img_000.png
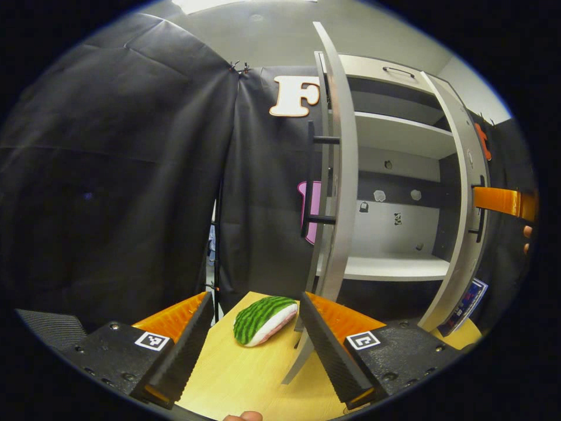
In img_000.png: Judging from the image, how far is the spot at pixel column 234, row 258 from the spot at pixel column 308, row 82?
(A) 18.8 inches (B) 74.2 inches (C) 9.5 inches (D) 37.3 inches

(D)

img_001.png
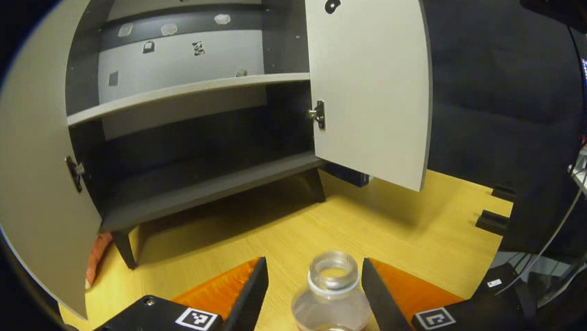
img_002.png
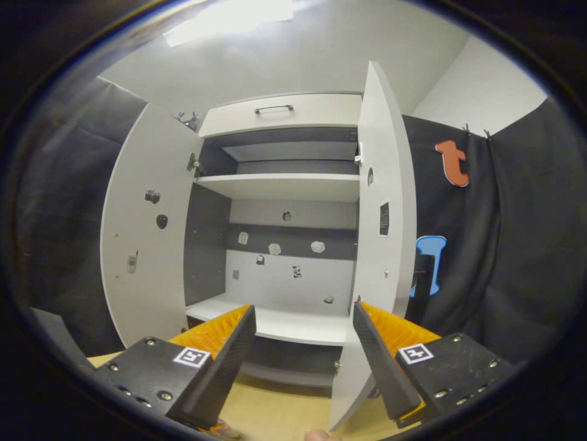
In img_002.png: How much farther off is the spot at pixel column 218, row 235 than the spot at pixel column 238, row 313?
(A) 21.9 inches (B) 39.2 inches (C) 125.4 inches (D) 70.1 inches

(A)

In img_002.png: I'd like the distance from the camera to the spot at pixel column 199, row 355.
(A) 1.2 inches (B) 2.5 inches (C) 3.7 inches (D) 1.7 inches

(B)

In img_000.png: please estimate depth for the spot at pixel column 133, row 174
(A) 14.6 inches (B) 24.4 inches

(A)

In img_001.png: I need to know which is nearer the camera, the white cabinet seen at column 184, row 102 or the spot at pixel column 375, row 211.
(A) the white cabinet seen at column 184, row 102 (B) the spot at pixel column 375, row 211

(B)

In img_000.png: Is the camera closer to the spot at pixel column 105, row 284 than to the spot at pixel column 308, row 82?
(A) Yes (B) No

(A)

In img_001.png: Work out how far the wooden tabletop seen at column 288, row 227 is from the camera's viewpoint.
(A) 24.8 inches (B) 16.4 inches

(B)

